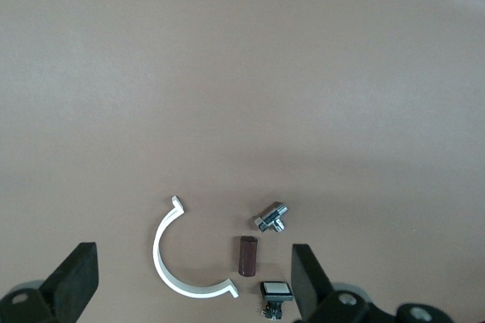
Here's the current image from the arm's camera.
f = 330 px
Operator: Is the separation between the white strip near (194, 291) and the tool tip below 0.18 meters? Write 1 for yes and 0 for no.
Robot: 0
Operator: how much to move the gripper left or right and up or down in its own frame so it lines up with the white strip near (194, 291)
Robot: left by 0.026 meters and down by 0.232 meters
